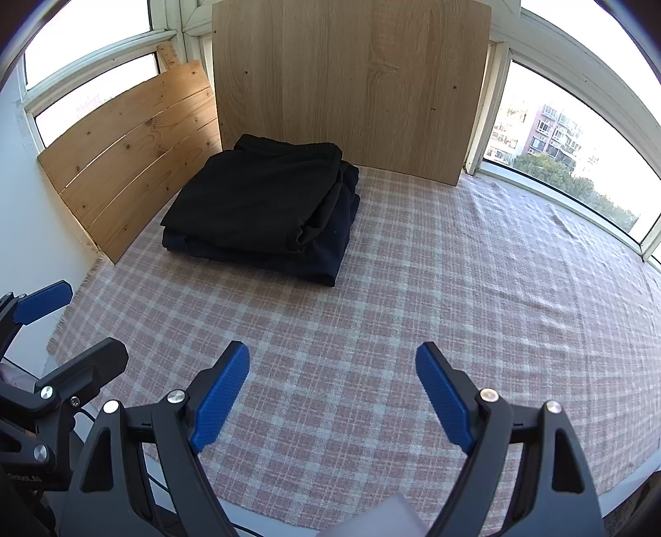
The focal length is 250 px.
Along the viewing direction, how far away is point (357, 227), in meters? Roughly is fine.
0.40 meters
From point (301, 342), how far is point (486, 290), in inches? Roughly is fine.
11 inches
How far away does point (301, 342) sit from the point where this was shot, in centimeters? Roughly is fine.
29 centimeters
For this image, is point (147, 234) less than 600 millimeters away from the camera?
Yes
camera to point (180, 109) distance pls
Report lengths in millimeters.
427 millimeters
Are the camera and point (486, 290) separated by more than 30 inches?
No
